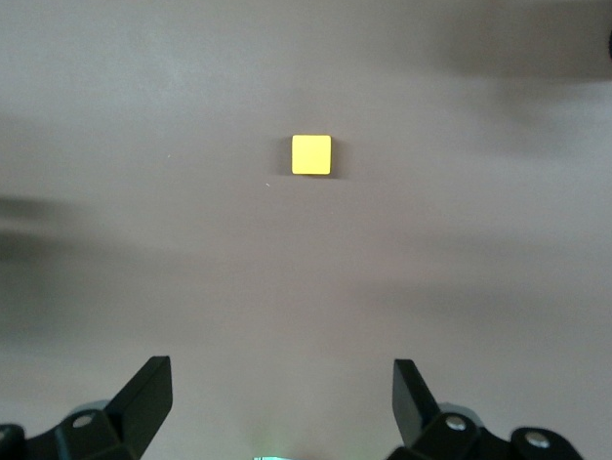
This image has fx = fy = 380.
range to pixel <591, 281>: 55 centimetres
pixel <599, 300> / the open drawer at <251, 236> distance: open drawer not found
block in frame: yes
